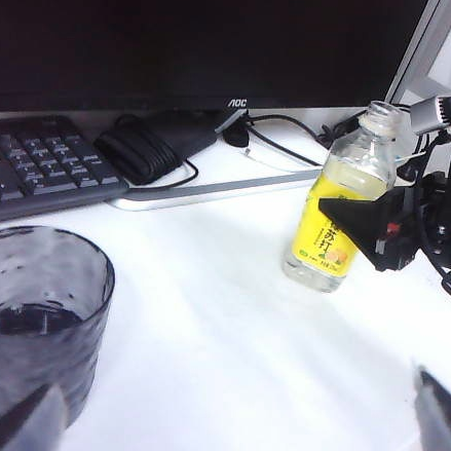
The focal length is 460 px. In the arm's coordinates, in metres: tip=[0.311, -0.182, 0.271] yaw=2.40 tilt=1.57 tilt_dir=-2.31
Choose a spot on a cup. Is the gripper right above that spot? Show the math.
Cup: pixel (26, 312)
Going straight down, the gripper lands: below the image
Offset right in the image ~ -0.096 m
Offset up in the image ~ 0.125 m
Image right, in the arm's axes = (cos(yaw), sin(yaw)) = (cos(2.40), sin(2.40)) = (-0.737, 0.675)
Image up, in the arm's axes = (-sin(yaw), cos(yaw)) = (-0.675, -0.737)
Move = offset right * image right + offset up * image up = -0.096 * (-0.737, 0.675) + 0.125 * (-0.675, -0.737) = (-0.014, -0.157) m
Target = tip + move = (0.311, -0.182) + (-0.014, -0.157) = (0.297, -0.339) m
Length of the move = sqrt((-0.014)**2 + (-0.157)**2) = 0.158 m
Lined up (within 0.02 m)? 0.158 >= 0.02, so no
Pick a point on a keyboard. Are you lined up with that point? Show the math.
Keyboard: pixel (14, 162)
Going straight down, the gripper lands: below the image
Offset right in the image ~ -0.189 m
Offset up in the image ~ 0.304 m
Image right, in the arm's axes = (cos(yaw), sin(yaw)) = (cos(2.40), sin(2.40)) = (-0.737, 0.675)
Image up, in the arm's axes = (-sin(yaw), cos(yaw)) = (-0.675, -0.737)
Move = offset right * image right + offset up * image up = -0.189 * (-0.737, 0.675) + 0.304 * (-0.675, -0.737) = (-0.066, -0.352) m
Target = tip + move = (0.311, -0.182) + (-0.066, -0.352) = (0.245, -0.534) m
Length of the move = sqrt((-0.066)**2 + (-0.352)**2) = 0.358 m
Lined up (within 0.02 m)? 0.358 >= 0.02, so no
